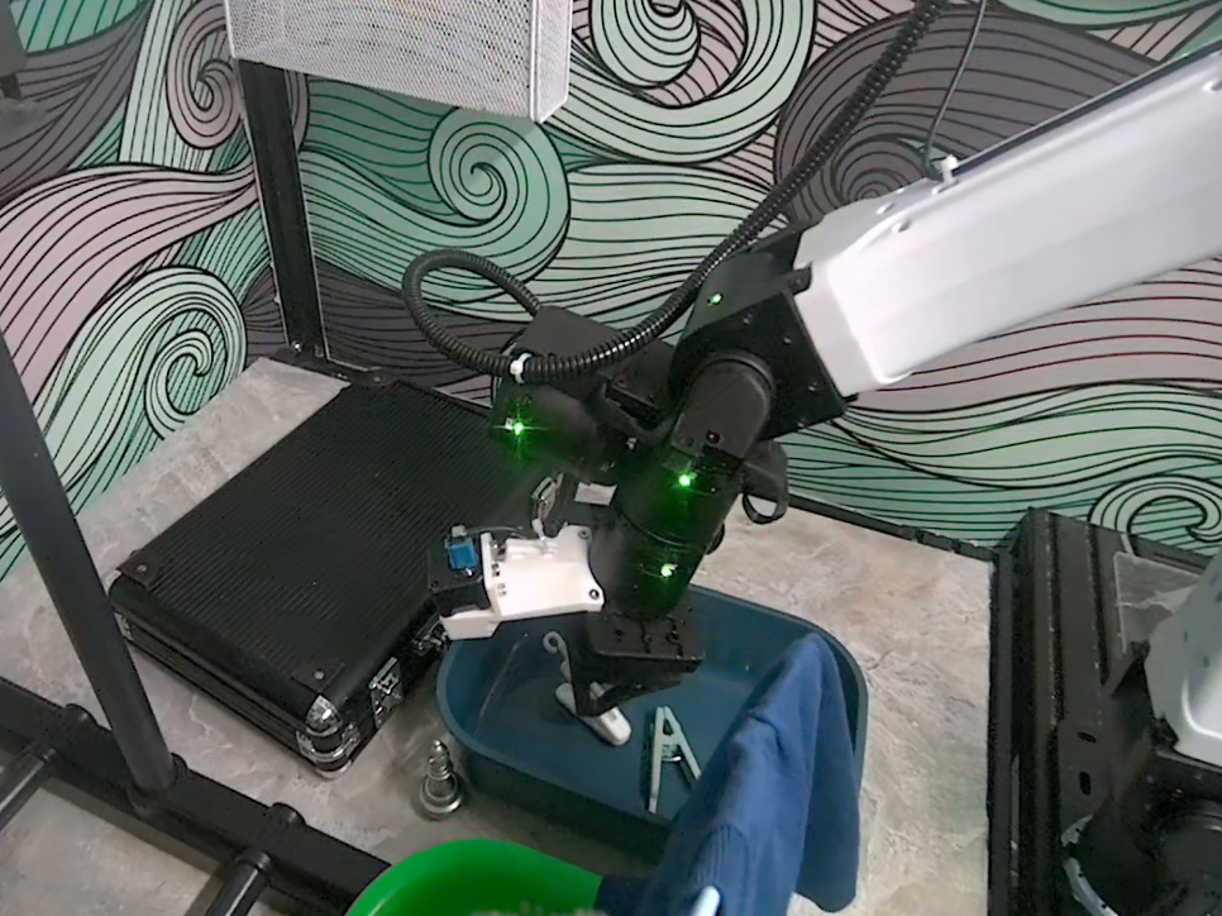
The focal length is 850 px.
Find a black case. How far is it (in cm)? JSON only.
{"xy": [275, 597], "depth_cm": 56.0}
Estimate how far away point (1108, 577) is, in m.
0.659
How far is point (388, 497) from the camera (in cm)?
63.4
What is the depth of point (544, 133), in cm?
71.5
